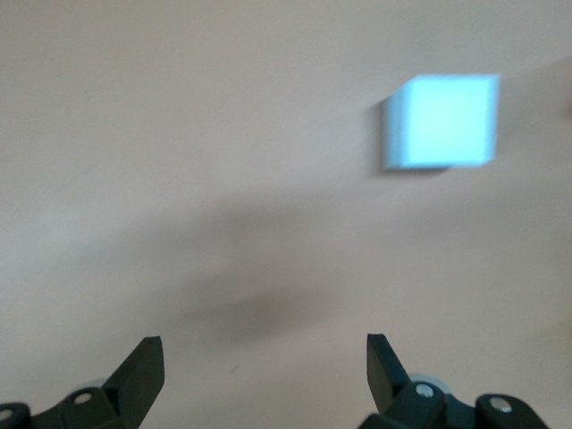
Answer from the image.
### What's the 3D distance point <325, 29> to the blue block at <441, 120> (cm)?
The distance is about 12.9 centimeters.

### I'd like the distance from the camera to the blue block at <441, 120>. Report lengths in cm.
About 24.6 centimeters.

### Point <505, 105> is how far from the camera (cm)?
I'd estimate 29.8 centimeters.

### Estimate depth: point <325, 29>. Report lengths in cm.
It's about 29.5 centimeters away.

